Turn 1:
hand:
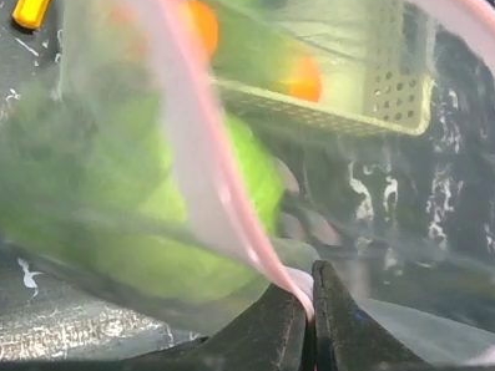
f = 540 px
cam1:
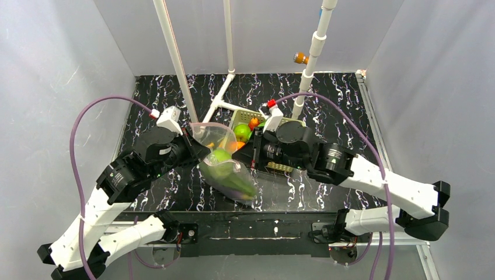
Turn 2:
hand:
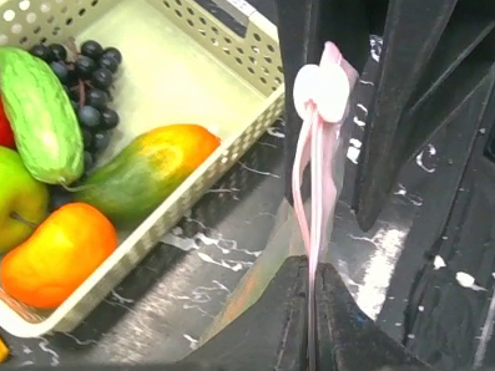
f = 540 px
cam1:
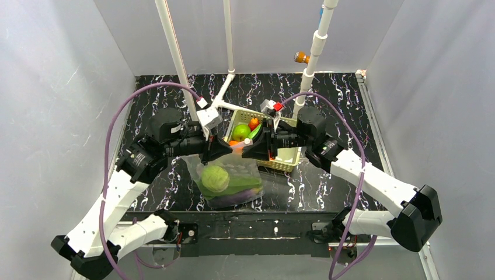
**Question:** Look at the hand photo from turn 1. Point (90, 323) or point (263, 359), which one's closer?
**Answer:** point (263, 359)

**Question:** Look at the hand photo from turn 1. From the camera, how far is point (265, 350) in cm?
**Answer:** 8.3

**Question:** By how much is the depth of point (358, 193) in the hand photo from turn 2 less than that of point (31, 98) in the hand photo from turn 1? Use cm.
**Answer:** 23.5

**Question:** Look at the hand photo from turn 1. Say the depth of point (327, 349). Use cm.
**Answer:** 8.3

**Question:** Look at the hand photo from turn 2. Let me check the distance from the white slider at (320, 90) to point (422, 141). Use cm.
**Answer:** 4.9

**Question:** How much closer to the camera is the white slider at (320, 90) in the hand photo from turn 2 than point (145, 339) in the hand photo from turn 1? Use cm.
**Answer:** 27.6

